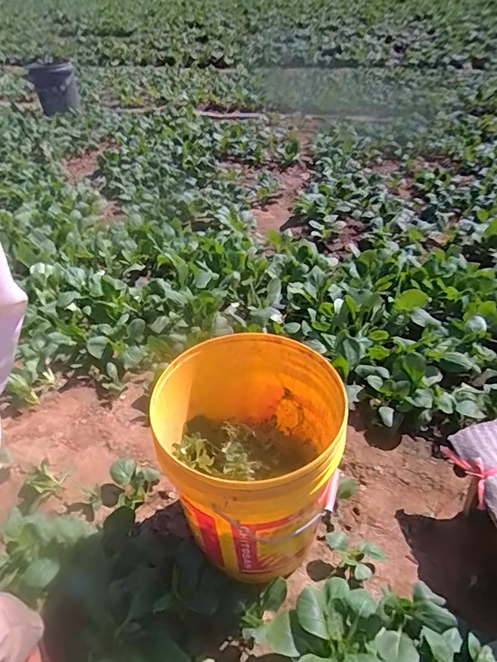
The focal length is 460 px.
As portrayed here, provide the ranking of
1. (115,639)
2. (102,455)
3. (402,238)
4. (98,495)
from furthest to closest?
(402,238) > (102,455) > (98,495) > (115,639)

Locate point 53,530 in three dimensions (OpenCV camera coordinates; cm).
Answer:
(-36.3, 37.2, 85.8)

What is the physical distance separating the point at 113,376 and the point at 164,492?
39.4 centimetres

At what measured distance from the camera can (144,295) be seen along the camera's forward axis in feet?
4.726

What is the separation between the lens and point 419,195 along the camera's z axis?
2.273 metres

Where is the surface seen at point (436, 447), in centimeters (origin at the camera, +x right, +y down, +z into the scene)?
(43.4, 27.0, 106.8)

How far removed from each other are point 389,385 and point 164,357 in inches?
23.75

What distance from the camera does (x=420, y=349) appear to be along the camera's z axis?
4.039 ft

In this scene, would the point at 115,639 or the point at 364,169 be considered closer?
the point at 115,639

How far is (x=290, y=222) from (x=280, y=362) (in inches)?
54.18

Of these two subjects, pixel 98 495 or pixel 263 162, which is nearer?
pixel 98 495

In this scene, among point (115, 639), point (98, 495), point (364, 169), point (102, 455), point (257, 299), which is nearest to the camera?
point (115, 639)

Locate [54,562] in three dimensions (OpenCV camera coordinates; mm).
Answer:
(-347, 413, 822)

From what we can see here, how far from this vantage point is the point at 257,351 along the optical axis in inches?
33.15

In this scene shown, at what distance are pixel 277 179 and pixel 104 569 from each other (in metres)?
1.898

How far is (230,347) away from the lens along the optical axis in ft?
2.765

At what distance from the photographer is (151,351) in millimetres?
1289

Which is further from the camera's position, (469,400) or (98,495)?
(469,400)

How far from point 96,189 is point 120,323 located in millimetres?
1244

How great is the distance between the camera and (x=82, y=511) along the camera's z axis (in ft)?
3.180

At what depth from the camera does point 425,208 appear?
2148 mm

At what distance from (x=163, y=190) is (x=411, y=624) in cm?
182.4

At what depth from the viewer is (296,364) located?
0.820 m
